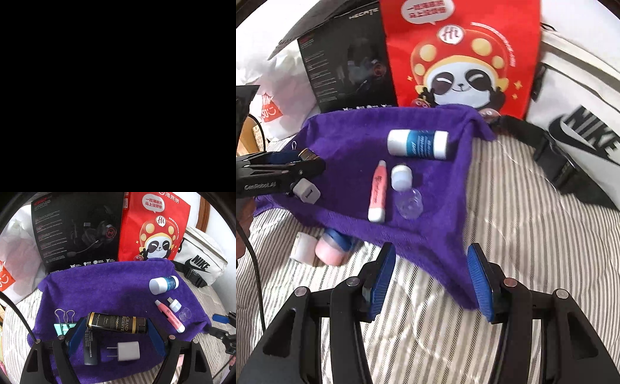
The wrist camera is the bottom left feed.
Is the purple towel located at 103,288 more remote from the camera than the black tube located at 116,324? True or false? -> True.
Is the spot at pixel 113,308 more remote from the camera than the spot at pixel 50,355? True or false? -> True.
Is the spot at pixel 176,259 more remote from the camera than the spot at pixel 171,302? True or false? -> True.
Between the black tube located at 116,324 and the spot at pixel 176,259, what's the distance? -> About 347mm.
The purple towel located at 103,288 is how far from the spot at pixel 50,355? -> About 167mm.
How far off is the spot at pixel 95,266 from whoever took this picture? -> About 189mm.
